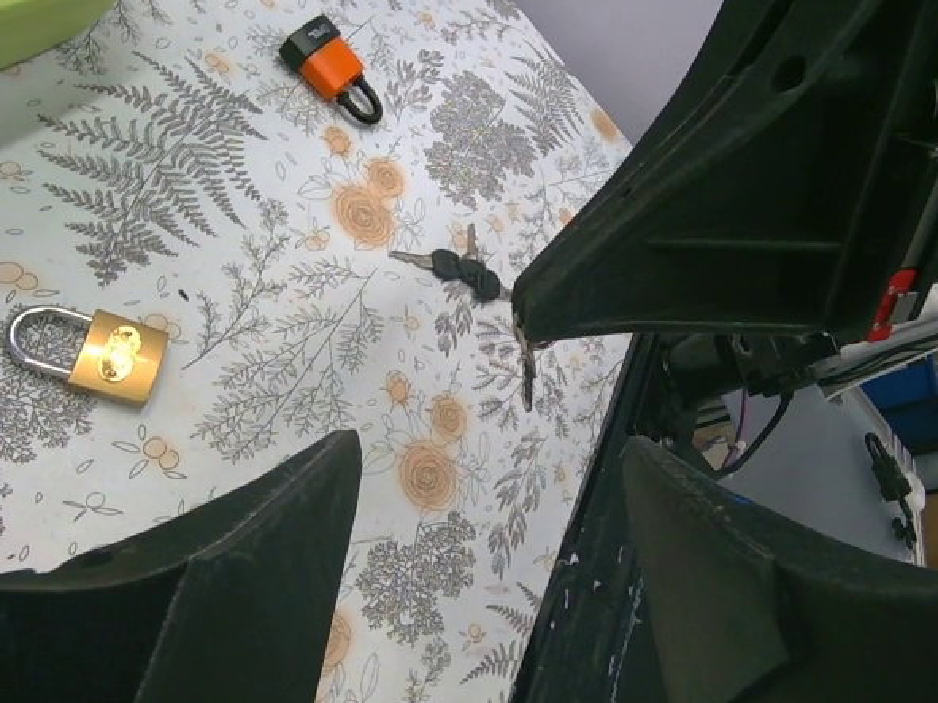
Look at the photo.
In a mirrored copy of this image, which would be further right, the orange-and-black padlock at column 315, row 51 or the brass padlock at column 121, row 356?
the brass padlock
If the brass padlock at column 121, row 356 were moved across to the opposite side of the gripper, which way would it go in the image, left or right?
right
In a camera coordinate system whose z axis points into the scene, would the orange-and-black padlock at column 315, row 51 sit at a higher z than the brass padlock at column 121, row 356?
yes
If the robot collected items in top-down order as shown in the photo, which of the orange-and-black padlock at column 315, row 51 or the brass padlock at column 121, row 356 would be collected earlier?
the orange-and-black padlock
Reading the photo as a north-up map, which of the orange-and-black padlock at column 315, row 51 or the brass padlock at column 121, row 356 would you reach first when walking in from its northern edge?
the orange-and-black padlock
